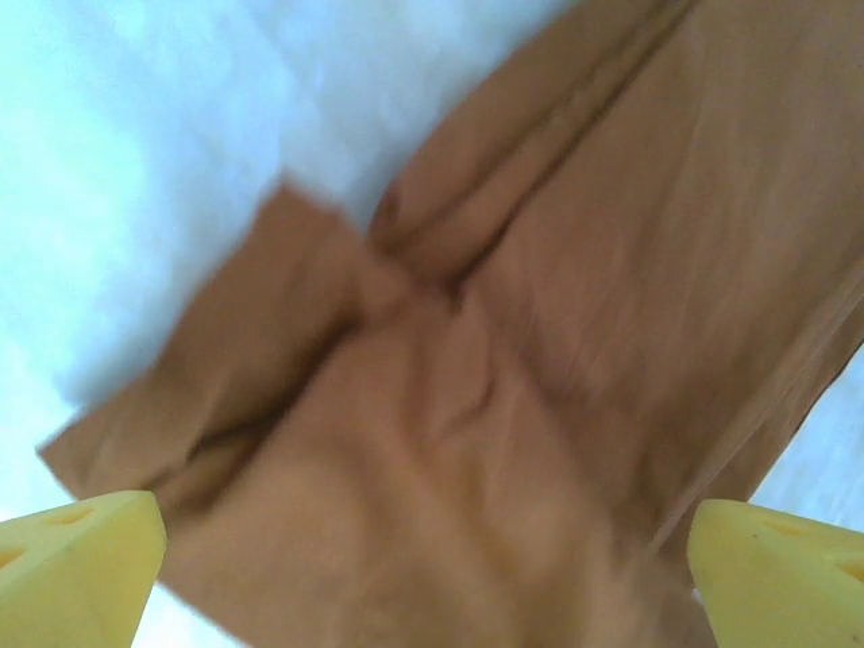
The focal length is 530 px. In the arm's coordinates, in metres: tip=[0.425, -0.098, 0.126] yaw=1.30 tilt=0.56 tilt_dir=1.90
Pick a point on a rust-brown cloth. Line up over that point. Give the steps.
Rust-brown cloth: at (448, 428)
Where the gripper would land: (295, 392)
Error right in the image ≈ 0.055 m
Error up in the image ≈ -0.019 m
Image right, in the arm's axes = (cos(yaw), sin(yaw)) = (cos(1.30), sin(1.30)) = (0.267, 0.964)
Image up, in the arm's axes = (-sin(yaw), cos(yaw)) = (-0.964, 0.267)
Move = error right × image right + error up × image up = 0.055 × (0.267, 0.964) + (-0.019) × (-0.964, 0.267) = (0.033, 0.048) m
Goal = tip + move = (0.425, -0.098) + (0.033, 0.048) = (0.458, -0.050) m
Distance to move = √(0.033² + 0.048²) = 0.058 m
Already lined up (within 0.02 m)? 0.058 ≥ 0.02, so no
